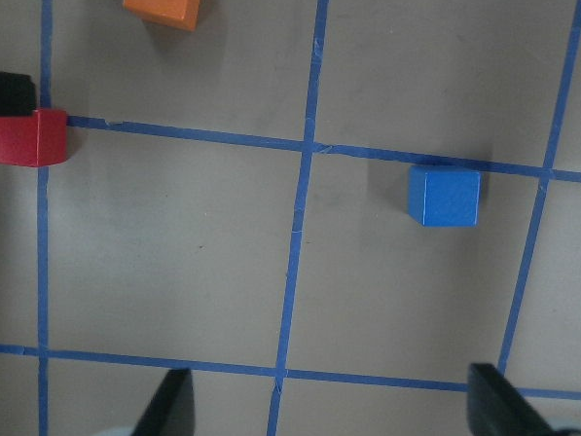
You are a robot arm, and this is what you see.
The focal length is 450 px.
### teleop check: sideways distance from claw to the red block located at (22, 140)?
left by 23.6 centimetres

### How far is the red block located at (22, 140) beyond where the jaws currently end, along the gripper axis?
22.3 centimetres

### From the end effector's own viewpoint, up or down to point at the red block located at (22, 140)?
up

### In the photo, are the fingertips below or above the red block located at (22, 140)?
below

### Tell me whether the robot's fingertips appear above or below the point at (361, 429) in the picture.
above

